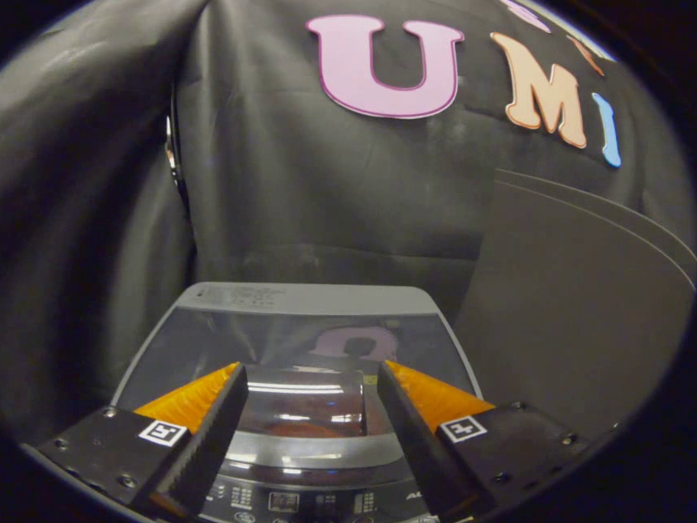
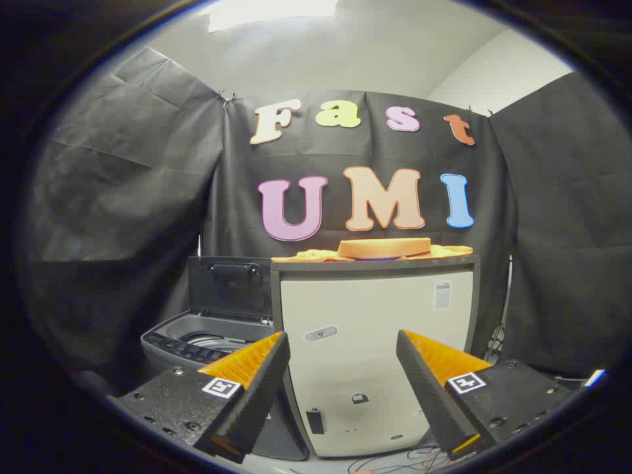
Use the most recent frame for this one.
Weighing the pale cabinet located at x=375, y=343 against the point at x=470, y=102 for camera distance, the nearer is the pale cabinet located at x=375, y=343.
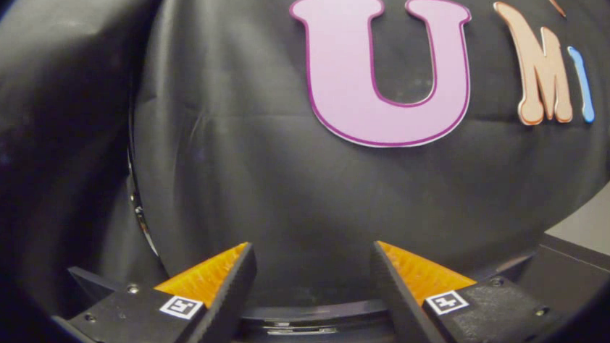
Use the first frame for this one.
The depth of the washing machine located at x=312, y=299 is 316 millimeters.
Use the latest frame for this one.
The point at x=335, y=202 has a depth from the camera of 355 millimeters.
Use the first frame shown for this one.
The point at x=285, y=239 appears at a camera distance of 523 millimeters.
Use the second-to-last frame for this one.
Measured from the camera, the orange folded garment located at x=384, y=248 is 326 millimeters away.
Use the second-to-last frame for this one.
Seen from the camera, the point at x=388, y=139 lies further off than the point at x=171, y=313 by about 225 millimeters.
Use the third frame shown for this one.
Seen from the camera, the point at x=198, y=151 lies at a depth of 310 millimeters.
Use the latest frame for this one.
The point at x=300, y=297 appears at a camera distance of 380 millimeters.
